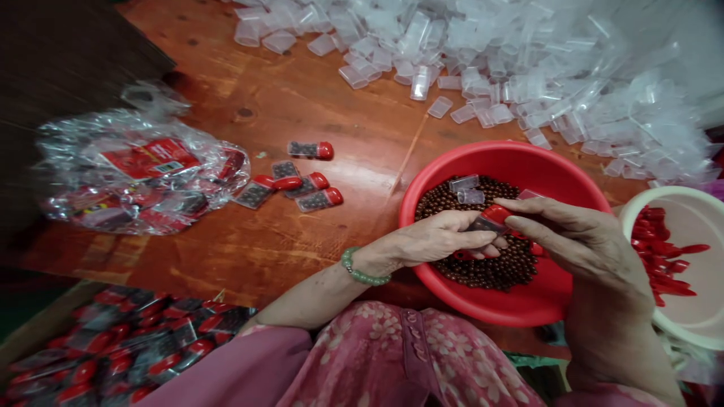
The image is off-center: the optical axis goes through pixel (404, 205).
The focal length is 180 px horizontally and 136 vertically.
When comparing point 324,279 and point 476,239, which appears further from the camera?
point 324,279

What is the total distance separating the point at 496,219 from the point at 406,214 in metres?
0.099

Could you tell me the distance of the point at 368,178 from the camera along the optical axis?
13.33 inches

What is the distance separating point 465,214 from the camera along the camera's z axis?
176 millimetres

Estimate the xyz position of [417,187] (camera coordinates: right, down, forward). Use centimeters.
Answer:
(1.7, -3.1, 23.5)

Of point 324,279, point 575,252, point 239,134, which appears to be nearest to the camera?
point 575,252

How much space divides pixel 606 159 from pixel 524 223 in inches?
21.26

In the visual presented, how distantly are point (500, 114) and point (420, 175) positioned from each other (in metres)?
0.335

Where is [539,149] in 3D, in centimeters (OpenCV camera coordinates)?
(20.5, -11.1, 27.5)

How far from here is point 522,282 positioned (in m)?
0.296

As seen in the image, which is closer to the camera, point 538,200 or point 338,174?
point 538,200

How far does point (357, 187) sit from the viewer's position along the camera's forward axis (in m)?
0.334

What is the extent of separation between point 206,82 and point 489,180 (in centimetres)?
55.7

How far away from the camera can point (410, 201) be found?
23.0 cm

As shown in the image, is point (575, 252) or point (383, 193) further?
point (383, 193)

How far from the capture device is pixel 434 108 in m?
0.385

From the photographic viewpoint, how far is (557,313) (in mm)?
231

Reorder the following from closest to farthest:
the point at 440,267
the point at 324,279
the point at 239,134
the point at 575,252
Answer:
the point at 575,252 → the point at 324,279 → the point at 440,267 → the point at 239,134

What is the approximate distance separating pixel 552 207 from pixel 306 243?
334mm

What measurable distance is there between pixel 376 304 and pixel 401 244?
18.7 centimetres

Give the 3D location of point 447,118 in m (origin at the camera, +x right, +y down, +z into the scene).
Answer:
(0.094, -0.250, 0.396)

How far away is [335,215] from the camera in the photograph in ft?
1.045

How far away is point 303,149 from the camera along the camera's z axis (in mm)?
321
